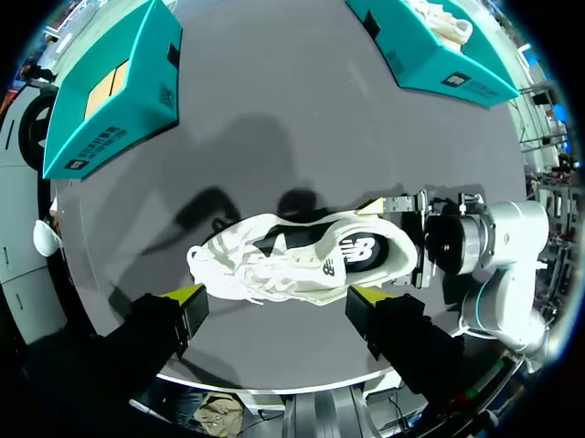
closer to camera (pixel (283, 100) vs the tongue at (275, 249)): The tongue at (275, 249).
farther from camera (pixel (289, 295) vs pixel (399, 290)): Pixel (399, 290).
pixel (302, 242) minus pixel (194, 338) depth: -0.101 m.
